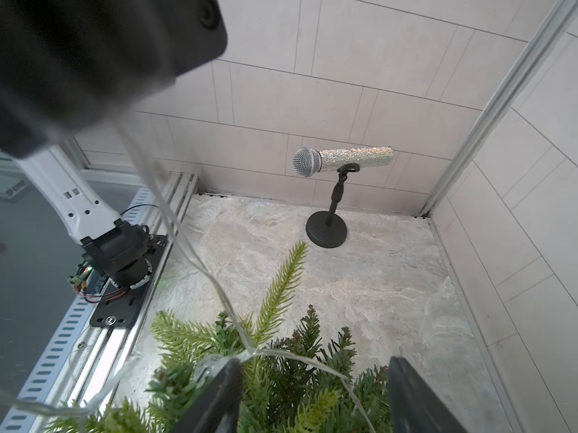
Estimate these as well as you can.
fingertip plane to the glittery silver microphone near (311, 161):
40 cm
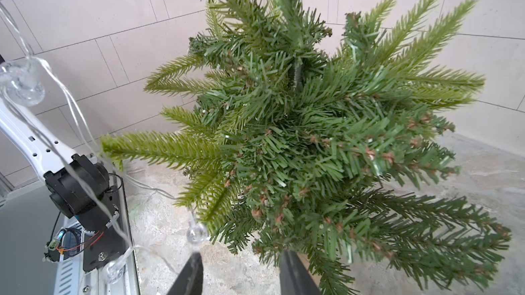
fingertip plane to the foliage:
8 cm
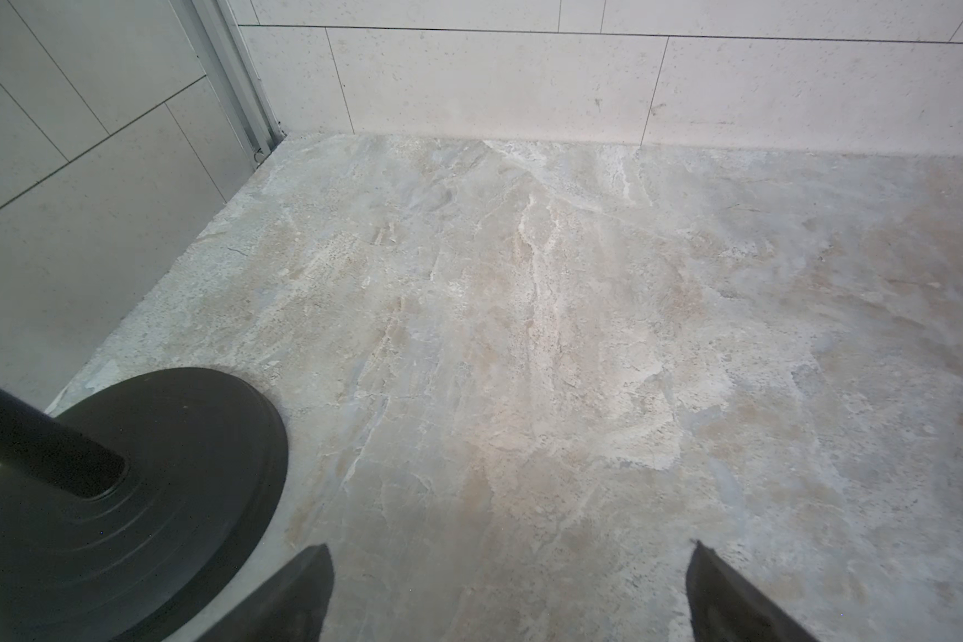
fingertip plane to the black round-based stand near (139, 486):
5 cm
